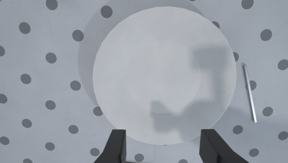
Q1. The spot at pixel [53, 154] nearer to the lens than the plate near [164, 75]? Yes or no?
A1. no

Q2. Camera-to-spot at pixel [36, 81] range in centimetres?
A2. roughly 26.3 centimetres

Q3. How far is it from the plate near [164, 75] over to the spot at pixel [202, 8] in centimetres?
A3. roughly 9.0 centimetres

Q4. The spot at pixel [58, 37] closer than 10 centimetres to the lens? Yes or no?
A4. no

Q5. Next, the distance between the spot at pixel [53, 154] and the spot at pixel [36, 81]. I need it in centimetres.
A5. roughly 10.9 centimetres

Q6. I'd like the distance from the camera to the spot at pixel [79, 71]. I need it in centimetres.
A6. roughly 25.8 centimetres

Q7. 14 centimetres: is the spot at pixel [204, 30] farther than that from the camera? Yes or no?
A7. yes

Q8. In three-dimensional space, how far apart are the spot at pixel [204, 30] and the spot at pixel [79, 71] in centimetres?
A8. roughly 15.9 centimetres

